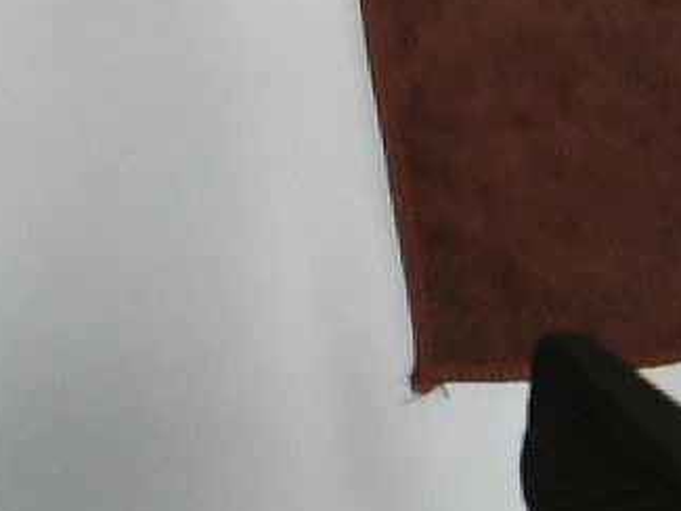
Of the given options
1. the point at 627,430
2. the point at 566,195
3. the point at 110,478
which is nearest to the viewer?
the point at 627,430

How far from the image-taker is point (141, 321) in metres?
0.29

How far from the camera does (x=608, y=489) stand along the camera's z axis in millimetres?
104

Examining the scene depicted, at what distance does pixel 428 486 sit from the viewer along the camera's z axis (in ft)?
0.97

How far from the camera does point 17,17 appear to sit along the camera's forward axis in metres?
0.30

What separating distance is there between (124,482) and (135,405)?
0.02 metres

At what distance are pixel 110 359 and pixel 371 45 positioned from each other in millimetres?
128

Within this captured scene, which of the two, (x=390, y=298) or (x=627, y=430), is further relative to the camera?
(x=390, y=298)

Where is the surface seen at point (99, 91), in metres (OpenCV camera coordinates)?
(-0.072, -0.049, 0.301)

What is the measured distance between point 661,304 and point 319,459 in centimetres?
11.7

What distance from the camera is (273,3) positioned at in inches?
12.77

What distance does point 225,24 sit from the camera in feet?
1.04

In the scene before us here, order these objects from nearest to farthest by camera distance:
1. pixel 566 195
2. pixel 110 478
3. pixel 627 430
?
pixel 627 430 → pixel 110 478 → pixel 566 195

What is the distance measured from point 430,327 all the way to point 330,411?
39 mm

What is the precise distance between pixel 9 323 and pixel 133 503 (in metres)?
0.06

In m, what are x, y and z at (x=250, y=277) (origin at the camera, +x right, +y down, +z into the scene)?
(-0.026, 0.006, 0.299)

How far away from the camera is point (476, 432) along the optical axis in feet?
1.00

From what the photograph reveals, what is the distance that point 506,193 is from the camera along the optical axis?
0.33 metres

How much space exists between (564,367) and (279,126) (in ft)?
0.70

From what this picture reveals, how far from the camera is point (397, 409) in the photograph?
0.985ft

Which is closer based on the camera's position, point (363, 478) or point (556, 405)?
point (556, 405)

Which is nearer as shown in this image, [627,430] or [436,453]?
[627,430]

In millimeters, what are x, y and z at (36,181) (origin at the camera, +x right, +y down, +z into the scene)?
(-87, -21, 290)
